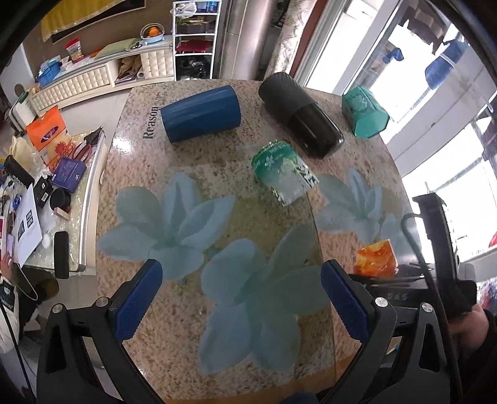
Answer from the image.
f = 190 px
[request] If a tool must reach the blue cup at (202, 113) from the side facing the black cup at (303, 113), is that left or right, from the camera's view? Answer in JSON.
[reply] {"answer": "right"}
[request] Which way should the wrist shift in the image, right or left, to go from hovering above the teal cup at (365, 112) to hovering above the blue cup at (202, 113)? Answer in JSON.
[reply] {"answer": "left"}
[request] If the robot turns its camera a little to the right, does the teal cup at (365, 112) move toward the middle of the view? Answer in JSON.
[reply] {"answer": "yes"}
